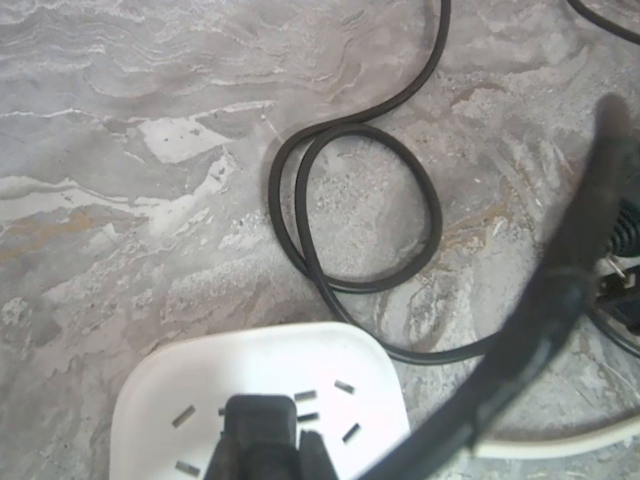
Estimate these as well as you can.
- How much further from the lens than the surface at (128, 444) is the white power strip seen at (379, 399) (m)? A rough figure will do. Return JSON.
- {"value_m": 0.03}
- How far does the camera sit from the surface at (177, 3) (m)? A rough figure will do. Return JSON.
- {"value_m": 0.18}
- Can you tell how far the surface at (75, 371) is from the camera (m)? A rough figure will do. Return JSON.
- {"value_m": 0.14}
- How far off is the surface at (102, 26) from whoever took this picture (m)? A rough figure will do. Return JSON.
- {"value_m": 0.16}
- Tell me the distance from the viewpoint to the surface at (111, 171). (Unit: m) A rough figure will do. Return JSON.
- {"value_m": 0.15}
